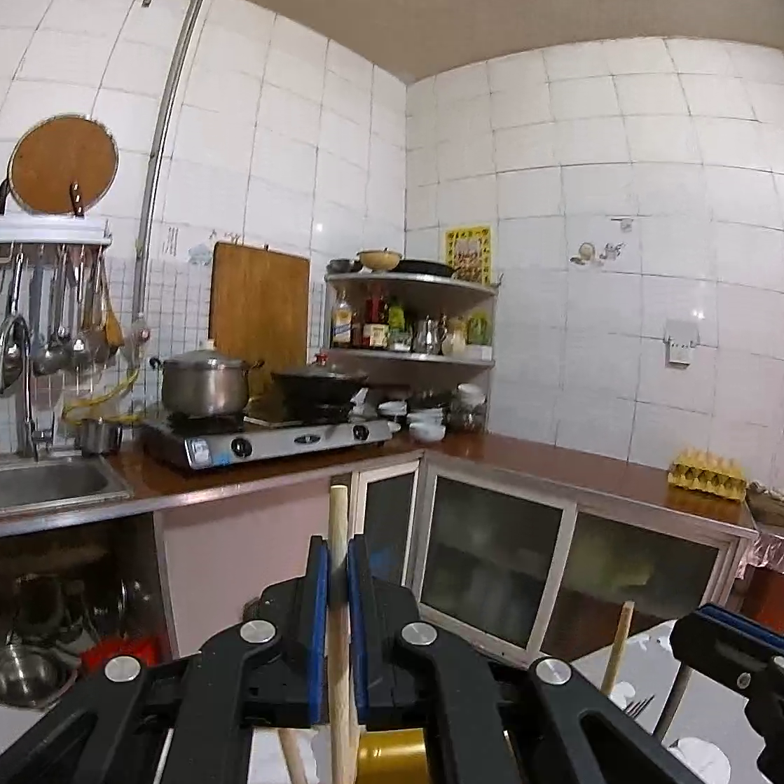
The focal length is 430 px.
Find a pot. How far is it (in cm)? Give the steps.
Location: (202, 383)
Edge pixels: (161, 395), (261, 366)
Size in the image = √((261 - 161)² + (395 - 366)²) = 104 px
Physical size ≈ 28.2 cm
Distance from the camera = focal length · physical size / size in the image = 430 · 28.2 / 104 = 116.6 cm
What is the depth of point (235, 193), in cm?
138.2
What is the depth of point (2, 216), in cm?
83.6
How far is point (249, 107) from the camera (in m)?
1.31
